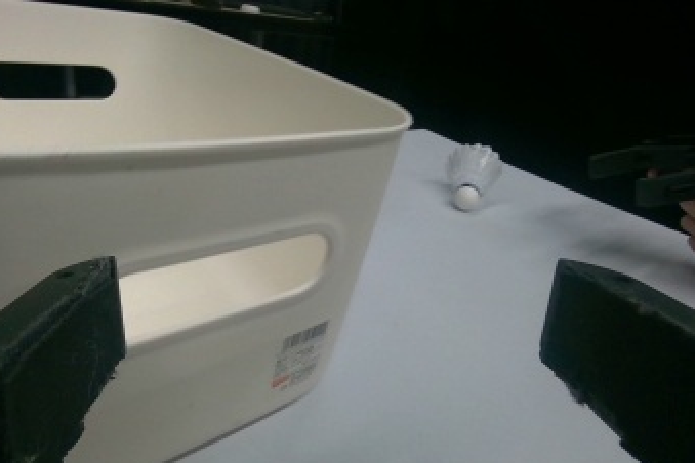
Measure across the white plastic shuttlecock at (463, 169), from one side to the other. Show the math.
Real size ≈ 5.5 cm
Opposite edges: (450, 159), (488, 188)
Size in pixels = √((488 − 450)² + (188 − 159)²) = 48 px
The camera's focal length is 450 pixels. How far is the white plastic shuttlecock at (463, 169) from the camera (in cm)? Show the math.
Distance from the camera = focal length × real size / size in pixels = 450 × 5.5 / 48 = 51.6 cm
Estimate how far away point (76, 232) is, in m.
0.104
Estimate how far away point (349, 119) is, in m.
0.206
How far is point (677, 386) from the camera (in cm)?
6.3
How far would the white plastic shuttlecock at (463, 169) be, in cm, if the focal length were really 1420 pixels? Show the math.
Distance from the camera = focal length × real size / size in pixels = 1420 × 5.5 / 48 = 162.7 cm
